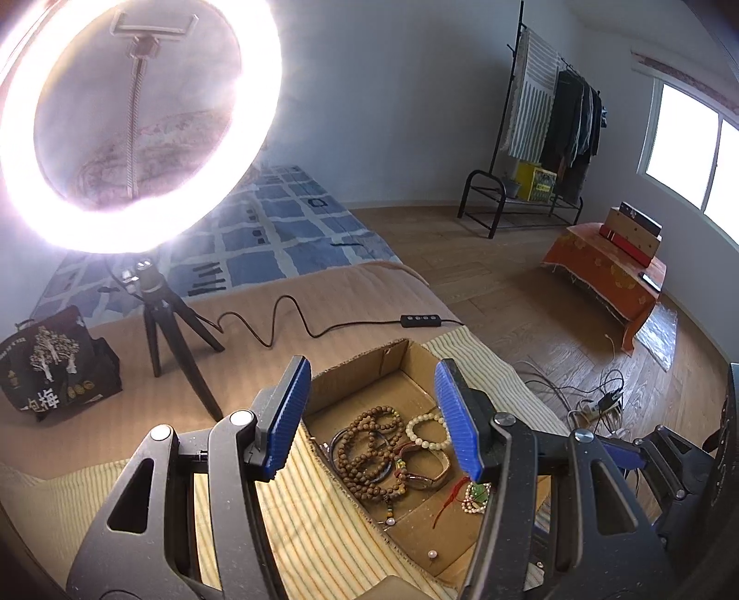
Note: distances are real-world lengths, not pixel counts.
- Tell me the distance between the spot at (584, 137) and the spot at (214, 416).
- 251.9cm.
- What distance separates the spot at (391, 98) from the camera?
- 141.2cm.
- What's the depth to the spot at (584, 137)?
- 144.8cm.
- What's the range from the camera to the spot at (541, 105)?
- 139.6cm.
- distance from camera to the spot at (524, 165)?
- 171.1cm.
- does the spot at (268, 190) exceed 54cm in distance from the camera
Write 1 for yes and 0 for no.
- 1
